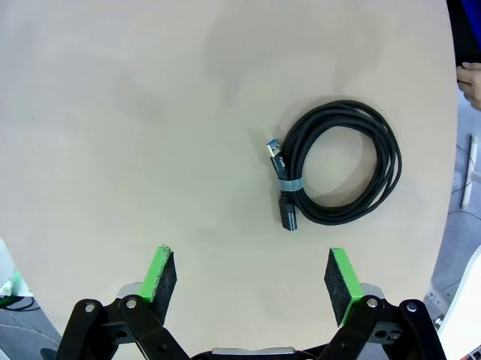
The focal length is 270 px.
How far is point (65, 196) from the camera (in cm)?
24.3
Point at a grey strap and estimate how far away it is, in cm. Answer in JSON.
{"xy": [286, 185], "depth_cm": 24.3}
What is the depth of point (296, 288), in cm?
31.2
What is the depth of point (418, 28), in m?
0.215
